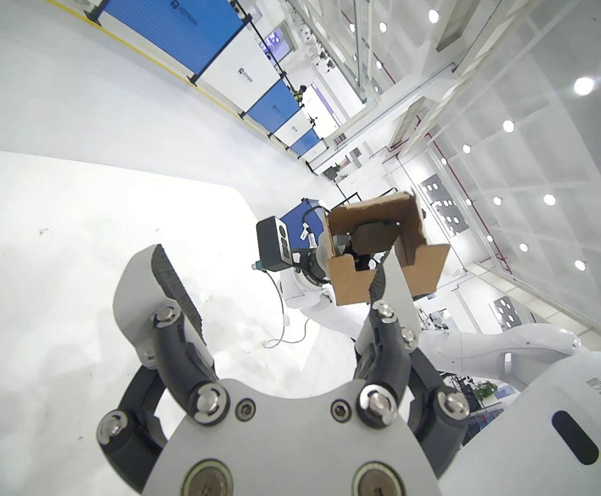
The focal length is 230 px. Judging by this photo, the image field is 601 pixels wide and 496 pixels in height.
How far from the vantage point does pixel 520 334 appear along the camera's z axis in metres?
0.398

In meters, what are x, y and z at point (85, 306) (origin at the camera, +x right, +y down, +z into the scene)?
(-0.268, 0.067, 0.275)

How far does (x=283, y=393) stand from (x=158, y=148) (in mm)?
1980

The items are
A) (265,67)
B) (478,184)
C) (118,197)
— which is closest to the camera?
(118,197)

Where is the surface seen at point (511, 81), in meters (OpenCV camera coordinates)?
(4.182, -3.296, 3.827)

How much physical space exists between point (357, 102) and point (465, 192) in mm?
4325

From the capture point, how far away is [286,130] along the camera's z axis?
507.6 cm

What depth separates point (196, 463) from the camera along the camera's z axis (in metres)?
0.048

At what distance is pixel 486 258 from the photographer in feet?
22.090

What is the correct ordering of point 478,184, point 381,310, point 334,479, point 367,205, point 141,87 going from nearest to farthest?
point 334,479, point 381,310, point 367,205, point 141,87, point 478,184

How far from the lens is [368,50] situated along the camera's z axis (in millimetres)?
5253

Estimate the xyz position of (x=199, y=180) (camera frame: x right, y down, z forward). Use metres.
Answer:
(-0.833, -0.658, 1.983)

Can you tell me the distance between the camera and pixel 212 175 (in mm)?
2216

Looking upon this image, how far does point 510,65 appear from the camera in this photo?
363.8cm

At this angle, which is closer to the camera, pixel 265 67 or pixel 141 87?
pixel 141 87

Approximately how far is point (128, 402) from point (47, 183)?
41.6 centimetres

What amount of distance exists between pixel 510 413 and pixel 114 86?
268.6 centimetres

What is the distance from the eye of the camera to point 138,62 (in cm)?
214.3

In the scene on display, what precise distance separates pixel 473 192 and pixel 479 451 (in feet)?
27.750

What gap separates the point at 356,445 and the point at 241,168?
3.136 metres

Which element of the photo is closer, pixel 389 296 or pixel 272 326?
pixel 389 296

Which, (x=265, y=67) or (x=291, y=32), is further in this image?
(x=291, y=32)

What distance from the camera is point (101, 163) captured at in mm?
1234
